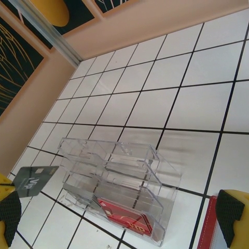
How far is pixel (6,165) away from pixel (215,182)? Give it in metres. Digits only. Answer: 0.684
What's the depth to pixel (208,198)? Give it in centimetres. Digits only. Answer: 27.3
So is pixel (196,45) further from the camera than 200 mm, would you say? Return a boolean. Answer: true
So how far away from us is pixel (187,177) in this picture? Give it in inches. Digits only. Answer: 12.0
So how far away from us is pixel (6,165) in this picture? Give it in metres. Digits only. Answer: 0.695
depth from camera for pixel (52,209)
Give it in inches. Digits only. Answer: 17.0
